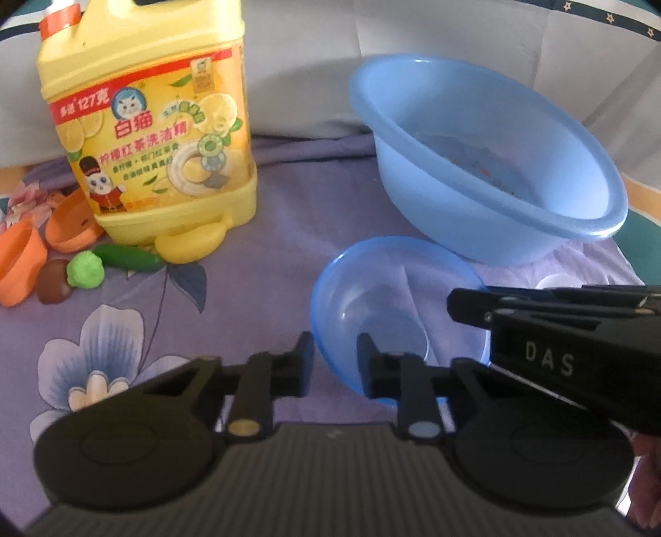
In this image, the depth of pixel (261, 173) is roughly 11.6 in.
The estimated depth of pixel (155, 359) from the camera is 6.8 in.
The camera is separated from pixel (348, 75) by 11.4 in.
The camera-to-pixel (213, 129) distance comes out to 6.9 in.
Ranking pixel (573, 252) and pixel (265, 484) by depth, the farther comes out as pixel (573, 252).
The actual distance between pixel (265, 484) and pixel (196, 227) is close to 8.4 in.
